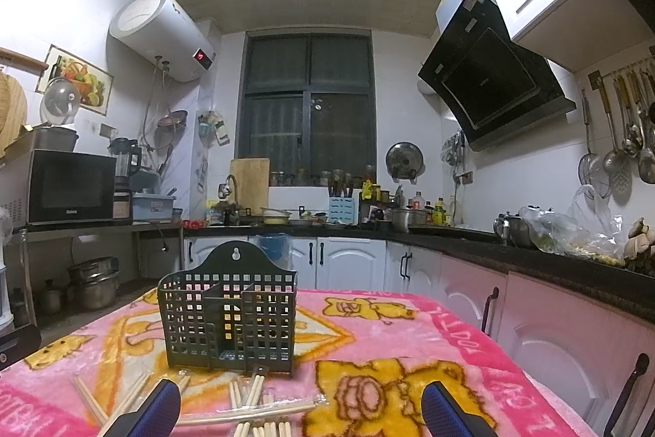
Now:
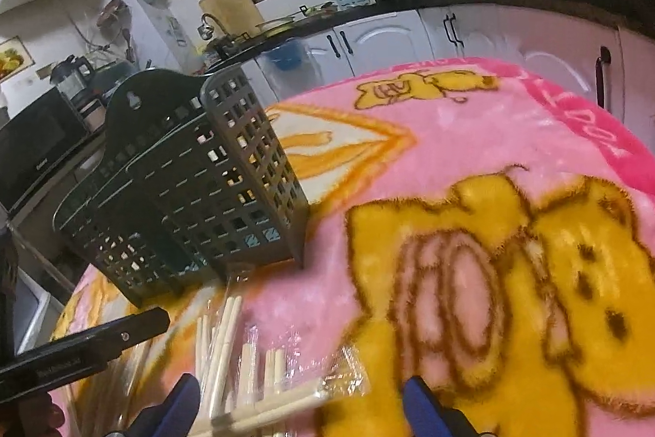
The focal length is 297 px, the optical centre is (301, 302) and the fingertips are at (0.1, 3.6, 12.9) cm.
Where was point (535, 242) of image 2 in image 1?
[404, 383]
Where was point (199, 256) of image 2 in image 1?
[241, 353]
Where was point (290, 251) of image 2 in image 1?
[289, 368]
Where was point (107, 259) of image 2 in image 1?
[181, 327]
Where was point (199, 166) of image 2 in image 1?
[273, 311]
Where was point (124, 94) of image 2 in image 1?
[233, 247]
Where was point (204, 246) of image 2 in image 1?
[247, 349]
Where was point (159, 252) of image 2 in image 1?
[217, 340]
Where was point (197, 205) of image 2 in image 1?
[259, 327]
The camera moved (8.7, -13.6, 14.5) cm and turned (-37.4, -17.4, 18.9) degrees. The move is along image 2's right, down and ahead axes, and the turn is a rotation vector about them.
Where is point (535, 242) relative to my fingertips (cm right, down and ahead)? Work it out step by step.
Match in image 1: (404, 383)
Lens distortion: too large to triangulate
Depth: about 12.0 cm
Right of the camera: about 12.5 cm
Down from the camera: about -3.2 cm
From the fingertips = (right, down, depth) - fingertips = (12.5, -3.2, 12.0) - (0.1, 3.6, 12.9) = (12.4, -6.8, -0.9) cm
Between the fingers? no
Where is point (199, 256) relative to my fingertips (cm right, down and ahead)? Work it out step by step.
Match in image 1: (241, 353)
Lens distortion: small
With the camera's turn undone = (241, 353) rotated by (37.4, 17.4, -18.9) degrees = (319, 152)
Parallax in x = 319 - 199 = 120 px
Pixels from centre = 319 - 301 = 18 px
Depth = (focal length * move right - pixels from centre * move ahead) / parallax = (297 * 8.7 - 18 * 14.5) / 120 = (2583.9 - 261) / 120 = 2322.9 / 120 = 19.4 cm
Right of the camera: about -6.9 cm
Down from the camera: about -3.1 cm
From the fingertips = (right, down, depth) - fingertips = (-6.9, -3.1, 19.4) - (0.1, 3.6, 12.9) = (-7.0, -6.7, 6.5) cm
Between the fingers? no
